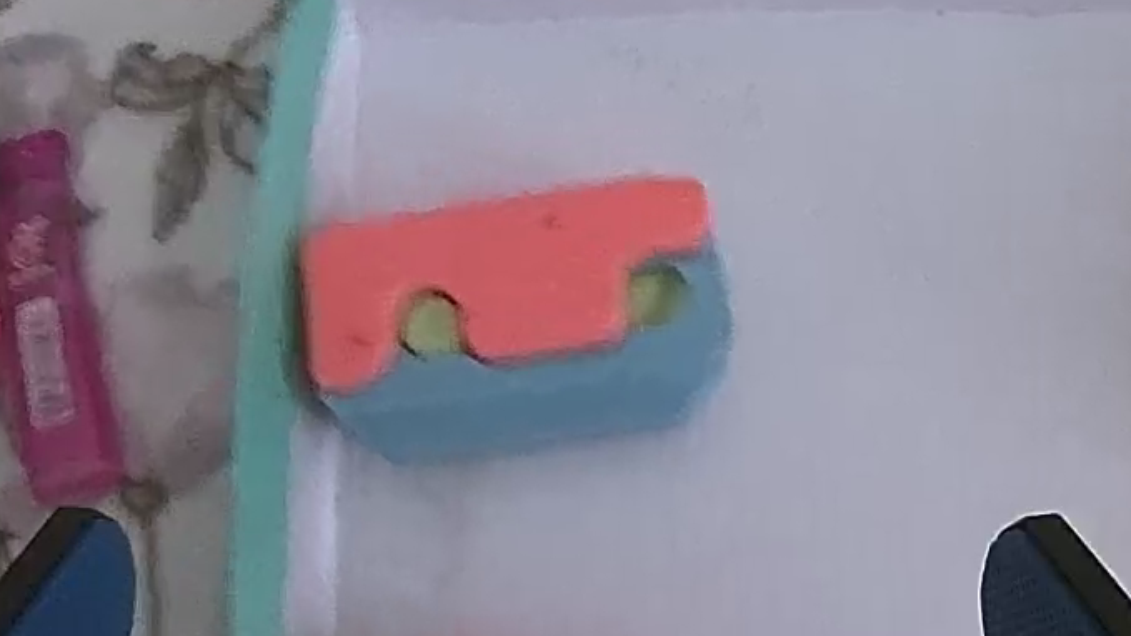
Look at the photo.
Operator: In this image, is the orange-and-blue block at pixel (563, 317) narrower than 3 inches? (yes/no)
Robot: yes
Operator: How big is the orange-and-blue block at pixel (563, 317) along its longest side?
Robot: 2.7 inches
